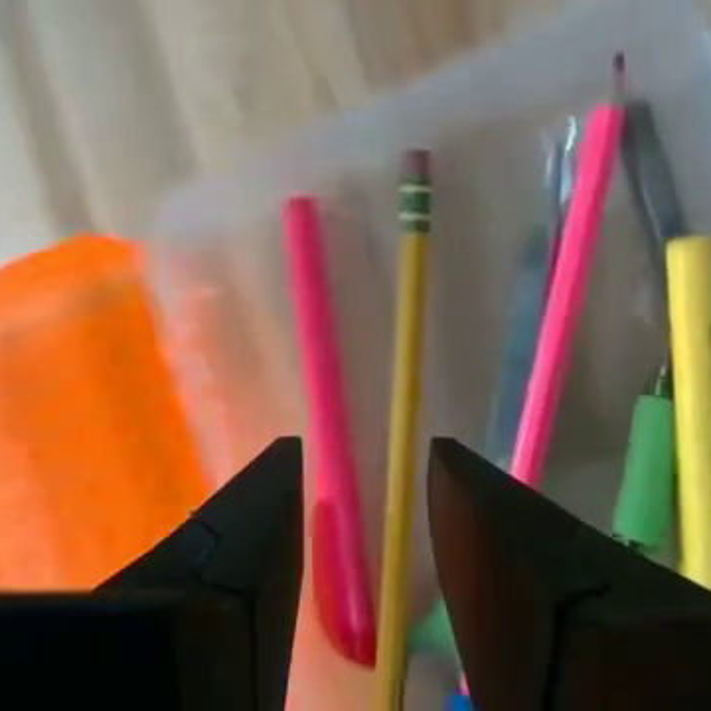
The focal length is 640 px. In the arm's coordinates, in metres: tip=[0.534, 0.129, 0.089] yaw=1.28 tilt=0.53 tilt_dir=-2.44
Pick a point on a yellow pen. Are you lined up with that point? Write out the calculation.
Yellow pen: pixel (710, 559)
Spot straight below the gripper: (467, 416)
Offset right in the image ≈ 0.056 m
Offset up in the image ≈ -0.027 m
Image right, in the arm's axes = (cos(yaw), sin(yaw)) = (cos(1.28), sin(1.28)) = (0.287, 0.958)
Image up, in the arm's axes = (-sin(yaw), cos(yaw)) = (-0.958, 0.287)
Move = offset right × image right + offset up × image up = 0.056 × (0.287, 0.958) + (-0.027) × (-0.958, 0.287) = (0.042, 0.046) m
New position = tip + move = (0.534, 0.129) + (0.042, 0.046) = (0.576, 0.175) m
Length of the move = √(0.042² + 0.046²) = 0.062 m
Lined up (within 0.02 m)? 0.062 ≥ 0.02, so no
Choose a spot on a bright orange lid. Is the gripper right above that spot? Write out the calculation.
Bright orange lid: pixel (2, 437)
Spot straight below the gripper: (467, 416)
Offset right in the image ≈ -0.156 m
Offset up in the image ≈ -0.015 m
Image right, in the arm's axes = (cos(yaw), sin(yaw)) = (cos(1.28), sin(1.28)) = (0.287, 0.958)
Image up, in the arm's axes = (-sin(yaw), cos(yaw)) = (-0.958, 0.287)
Move = offset right × image right + offset up × image up = -0.156 × (0.287, 0.958) + (-0.015) × (-0.958, 0.287) = (-0.030, -0.154) m
New position = tip + move = (0.534, 0.129) + (-0.030, -0.154) = (0.504, -0.025) m
Length of the move = √((-0.030)² + (-0.154)²) = 0.157 m
Lined up (within 0.02 m)? 0.157 ≥ 0.02, so no
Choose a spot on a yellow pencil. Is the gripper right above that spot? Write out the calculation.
Yellow pencil: pixel (415, 188)
Spot straight below the gripper: (467, 416)
Offset right in the image ≈ -0.014 m
Offset up in the image ≈ 0.060 m
Image right, in the arm's axes = (cos(yaw), sin(yaw)) = (cos(1.28), sin(1.28)) = (0.287, 0.958)
Image up, in the arm's axes = (-sin(yaw), cos(yaw)) = (-0.958, 0.287)
Move = offset right × image right + offset up × image up = -0.014 × (0.287, 0.958) + 0.060 × (-0.958, 0.287) = (-0.061, 0.004) m
New position = tip + move = (0.534, 0.129) + (-0.061, 0.004) = (0.473, 0.133) m
Length of the move = √((-0.061)² + 0.004²) = 0.061 m
Lined up (within 0.02 m)? 0.061 ≥ 0.02, so no
